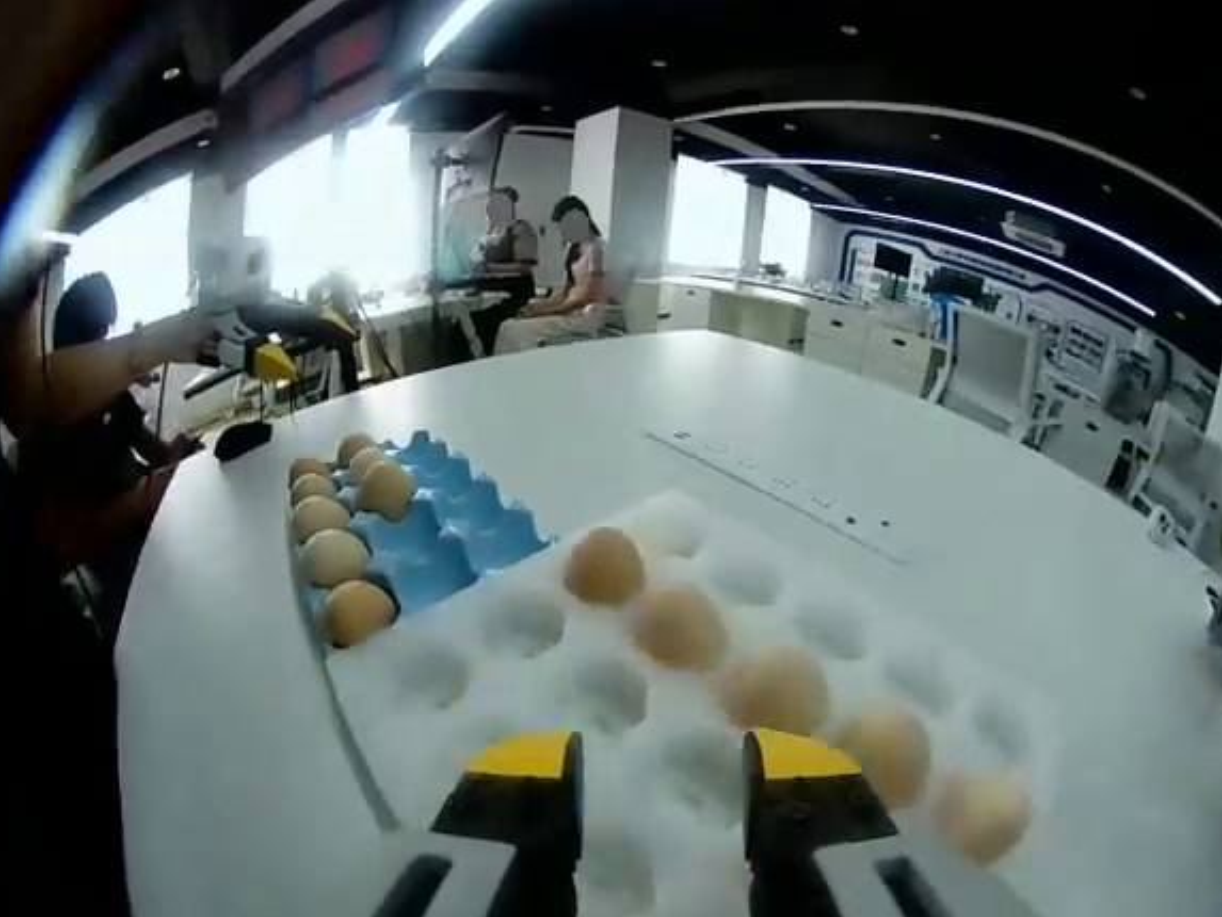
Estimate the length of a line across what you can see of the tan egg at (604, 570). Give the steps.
True span ≈ 3.7 cm
Opposite edges: (578, 597), (633, 542)
Span in pixels = sqrt((633 - 578)^2 + (597 - 542)^2) = 78 px
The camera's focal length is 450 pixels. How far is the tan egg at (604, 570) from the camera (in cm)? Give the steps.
Depth = focal length * true span / span in pixels = 450 * 3.7 / 78 = 21.3 cm
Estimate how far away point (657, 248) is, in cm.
408.9
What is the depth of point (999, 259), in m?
4.75
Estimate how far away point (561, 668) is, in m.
0.18
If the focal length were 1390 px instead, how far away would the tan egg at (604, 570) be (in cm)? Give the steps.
Depth = focal length * true span / span in pixels = 1390 * 3.7 / 78 = 65.9 cm
